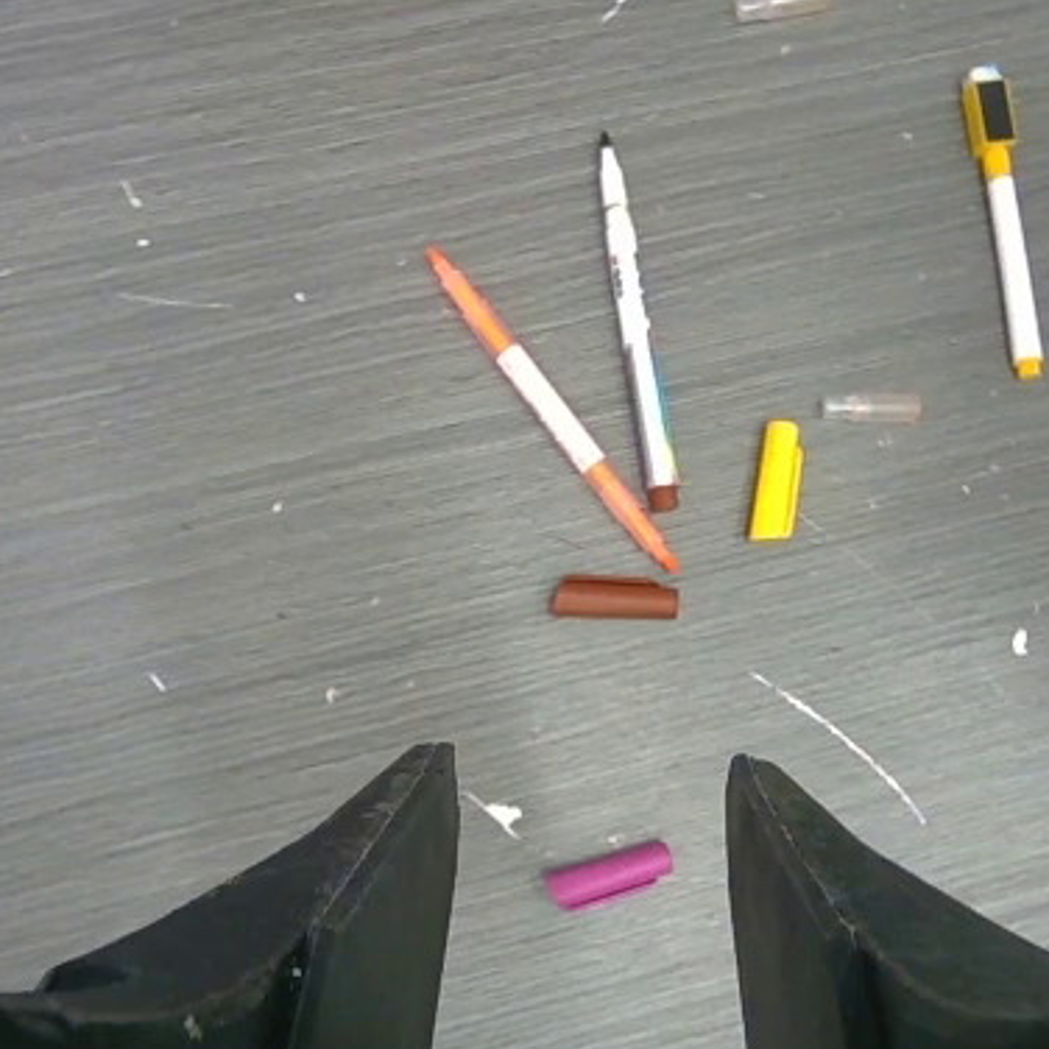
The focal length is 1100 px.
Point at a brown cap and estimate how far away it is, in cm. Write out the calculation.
Position in the image: (615, 601)
Edge pixels: (553, 595), (679, 599)
Size in pixels = sqrt((679 - 553)^2 + (599 - 595)^2) = 126 px
Physical size: about 4.2 cm
Distance from the camera = focal length * physical size / size in pixels = 1100 * 4.2 / 126 = 36.7 cm
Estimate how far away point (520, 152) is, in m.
0.381
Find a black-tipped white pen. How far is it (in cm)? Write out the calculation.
Position in the image: (637, 322)
Edge pixels: (600, 138), (666, 509)
Size in pixels = sqrt((666 - 600)^2 + (509 - 138)^2) = 377 px
Physical size: about 13.3 cm
Distance from the camera = focal length * physical size / size in pixels = 1100 * 13.3 / 377 = 38.8 cm
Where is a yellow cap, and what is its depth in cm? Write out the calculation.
Position in the image: (774, 481)
Edge pixels: (772, 538), (785, 419)
Size in pixels = sqrt((785 - 772)^2 + (538 - 419)^2) = 120 px
Physical size: about 4.1 cm
Distance from the camera = focal length * physical size / size in pixels = 1100 * 4.1 / 120 = 37.6 cm
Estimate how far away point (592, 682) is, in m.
0.370
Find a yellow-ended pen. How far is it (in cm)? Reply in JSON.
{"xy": [1002, 221], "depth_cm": 38.7}
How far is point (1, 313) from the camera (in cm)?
36.2
